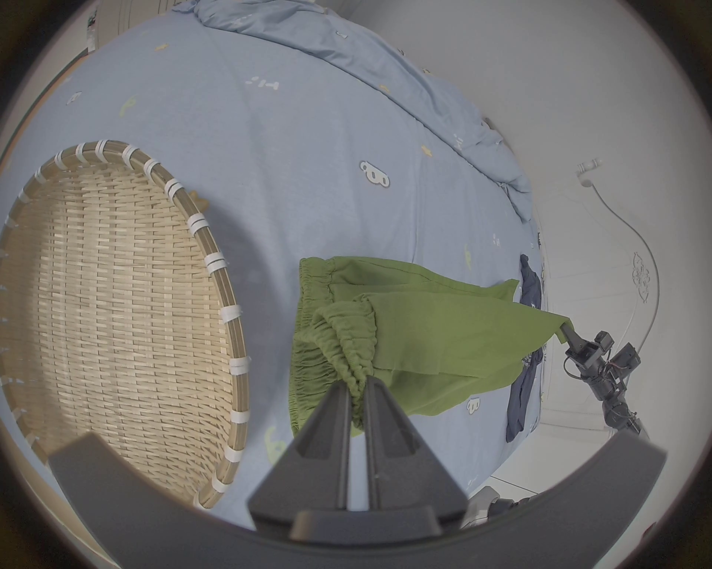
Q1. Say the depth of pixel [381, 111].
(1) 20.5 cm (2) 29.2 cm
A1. 2

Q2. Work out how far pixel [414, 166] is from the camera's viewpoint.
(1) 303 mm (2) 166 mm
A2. 1

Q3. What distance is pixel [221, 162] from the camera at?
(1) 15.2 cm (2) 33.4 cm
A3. 1

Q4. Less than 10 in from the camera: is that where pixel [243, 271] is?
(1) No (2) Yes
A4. 2

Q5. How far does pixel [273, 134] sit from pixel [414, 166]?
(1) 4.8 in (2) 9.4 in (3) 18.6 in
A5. 2

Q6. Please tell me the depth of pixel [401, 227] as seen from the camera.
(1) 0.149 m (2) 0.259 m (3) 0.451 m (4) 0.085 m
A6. 2

